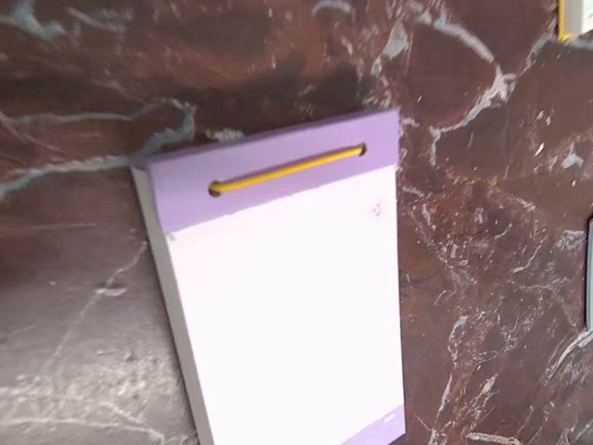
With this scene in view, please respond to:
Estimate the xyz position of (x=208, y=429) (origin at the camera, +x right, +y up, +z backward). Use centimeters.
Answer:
(-3.0, -6.7, -16.1)

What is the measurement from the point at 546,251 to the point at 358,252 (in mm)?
179

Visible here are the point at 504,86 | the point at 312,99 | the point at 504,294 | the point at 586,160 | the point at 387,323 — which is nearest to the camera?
the point at 312,99

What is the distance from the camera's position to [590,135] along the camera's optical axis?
0.968 feet

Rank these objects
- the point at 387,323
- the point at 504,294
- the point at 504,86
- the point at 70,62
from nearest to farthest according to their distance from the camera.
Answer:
the point at 70,62
the point at 387,323
the point at 504,86
the point at 504,294

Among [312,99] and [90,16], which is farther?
[312,99]

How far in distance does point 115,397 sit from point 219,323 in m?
0.041

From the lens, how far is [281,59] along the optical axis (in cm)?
16.6

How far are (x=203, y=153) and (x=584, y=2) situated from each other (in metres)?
0.212

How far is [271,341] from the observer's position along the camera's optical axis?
16.6cm

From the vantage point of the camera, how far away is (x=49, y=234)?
0.446ft

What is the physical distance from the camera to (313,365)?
18.0 centimetres

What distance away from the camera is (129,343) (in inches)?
6.05

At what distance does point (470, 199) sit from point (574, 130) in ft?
0.331

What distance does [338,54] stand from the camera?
0.179 meters

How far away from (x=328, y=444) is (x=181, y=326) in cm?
8.8

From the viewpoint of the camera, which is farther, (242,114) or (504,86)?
(504,86)

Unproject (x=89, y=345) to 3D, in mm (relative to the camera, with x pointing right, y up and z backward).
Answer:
(-62, -36, -147)

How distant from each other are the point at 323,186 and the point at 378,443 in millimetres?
123

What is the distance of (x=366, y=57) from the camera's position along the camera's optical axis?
7.33 inches

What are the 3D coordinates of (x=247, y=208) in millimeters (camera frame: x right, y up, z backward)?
(-14, 3, -149)

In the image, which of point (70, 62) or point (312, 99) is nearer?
point (70, 62)

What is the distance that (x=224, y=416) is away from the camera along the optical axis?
0.161 meters
